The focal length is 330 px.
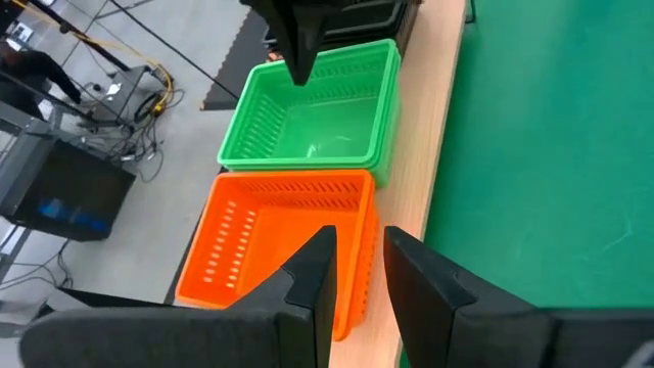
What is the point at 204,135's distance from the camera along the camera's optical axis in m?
1.981

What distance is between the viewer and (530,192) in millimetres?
279

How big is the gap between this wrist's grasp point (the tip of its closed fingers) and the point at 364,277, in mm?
147

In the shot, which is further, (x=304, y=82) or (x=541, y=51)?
(x=541, y=51)

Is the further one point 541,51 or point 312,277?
point 541,51

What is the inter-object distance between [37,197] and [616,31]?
233.2cm

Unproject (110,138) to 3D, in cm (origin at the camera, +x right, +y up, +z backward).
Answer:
(-161.8, 35.9, -242.3)

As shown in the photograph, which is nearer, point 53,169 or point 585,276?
point 585,276

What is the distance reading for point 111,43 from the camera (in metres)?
3.080

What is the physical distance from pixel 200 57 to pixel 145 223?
50.07 inches

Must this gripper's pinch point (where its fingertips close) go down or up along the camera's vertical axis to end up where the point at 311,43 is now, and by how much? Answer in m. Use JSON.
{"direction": "up", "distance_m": 0.129}

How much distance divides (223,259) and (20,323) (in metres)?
2.541

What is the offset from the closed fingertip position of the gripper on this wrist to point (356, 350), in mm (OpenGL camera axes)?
(9, -102, -135)

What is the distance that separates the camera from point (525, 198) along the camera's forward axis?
0.917ft

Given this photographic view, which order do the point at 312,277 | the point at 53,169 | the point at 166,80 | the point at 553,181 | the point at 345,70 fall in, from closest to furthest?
the point at 312,277
the point at 553,181
the point at 345,70
the point at 53,169
the point at 166,80

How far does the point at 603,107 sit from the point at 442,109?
0.134 meters

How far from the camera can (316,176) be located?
0.255 m

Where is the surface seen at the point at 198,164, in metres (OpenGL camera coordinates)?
(-0.748, 0.131, -1.884)

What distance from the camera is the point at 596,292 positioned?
0.232 metres

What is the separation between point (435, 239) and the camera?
299 mm

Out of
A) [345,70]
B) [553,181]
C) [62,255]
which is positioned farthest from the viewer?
[62,255]

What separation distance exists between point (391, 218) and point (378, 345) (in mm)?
98

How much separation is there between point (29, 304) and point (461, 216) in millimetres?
2708

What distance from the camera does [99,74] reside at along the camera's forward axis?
2882mm

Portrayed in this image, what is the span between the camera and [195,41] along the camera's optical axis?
8.374 feet

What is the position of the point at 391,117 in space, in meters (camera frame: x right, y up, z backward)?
(0.052, 0.059, -0.279)

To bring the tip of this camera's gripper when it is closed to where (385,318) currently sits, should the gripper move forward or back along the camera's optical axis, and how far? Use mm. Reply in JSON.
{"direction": "forward", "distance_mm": 136}
